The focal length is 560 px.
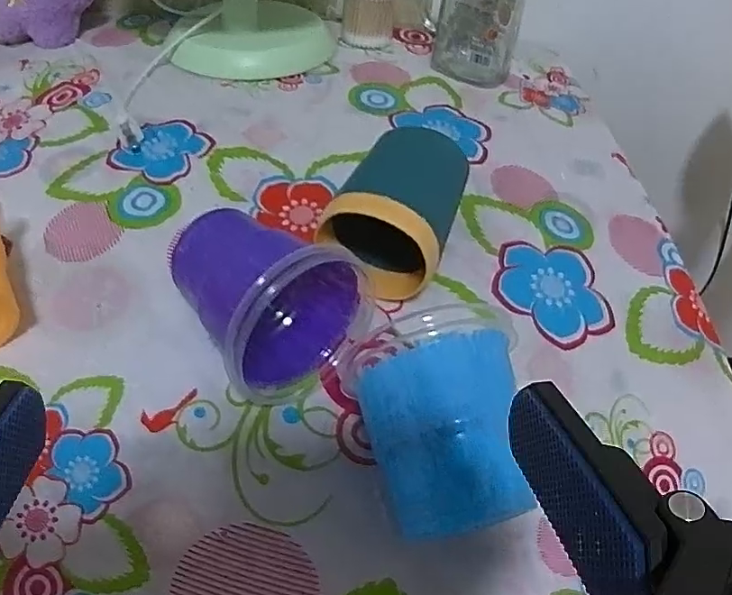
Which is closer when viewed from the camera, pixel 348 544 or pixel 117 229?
pixel 348 544

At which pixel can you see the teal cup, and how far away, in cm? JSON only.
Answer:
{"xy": [394, 207], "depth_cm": 27.2}

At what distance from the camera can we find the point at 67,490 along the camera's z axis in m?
0.21

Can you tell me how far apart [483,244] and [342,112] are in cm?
17.5

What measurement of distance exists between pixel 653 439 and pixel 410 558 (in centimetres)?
14.6

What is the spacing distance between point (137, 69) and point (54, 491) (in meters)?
0.40

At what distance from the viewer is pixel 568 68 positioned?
571mm

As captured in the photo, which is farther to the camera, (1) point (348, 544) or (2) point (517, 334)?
(2) point (517, 334)

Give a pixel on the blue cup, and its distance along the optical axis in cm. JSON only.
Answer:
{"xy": [440, 426], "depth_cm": 19.5}

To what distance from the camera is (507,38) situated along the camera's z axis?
466 millimetres

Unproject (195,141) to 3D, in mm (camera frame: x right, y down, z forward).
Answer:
(-126, -116, 388)

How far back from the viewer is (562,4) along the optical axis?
1.869 feet

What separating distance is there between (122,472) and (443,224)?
0.20 meters

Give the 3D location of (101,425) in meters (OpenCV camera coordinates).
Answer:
(-0.119, 0.062, 0.231)

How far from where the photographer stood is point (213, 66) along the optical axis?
456 mm

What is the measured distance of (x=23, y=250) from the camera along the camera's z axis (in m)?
0.29

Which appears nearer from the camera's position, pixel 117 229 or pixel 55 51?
pixel 117 229

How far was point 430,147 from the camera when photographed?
0.32 meters

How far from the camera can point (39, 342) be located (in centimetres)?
25.3

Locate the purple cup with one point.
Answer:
(267, 307)
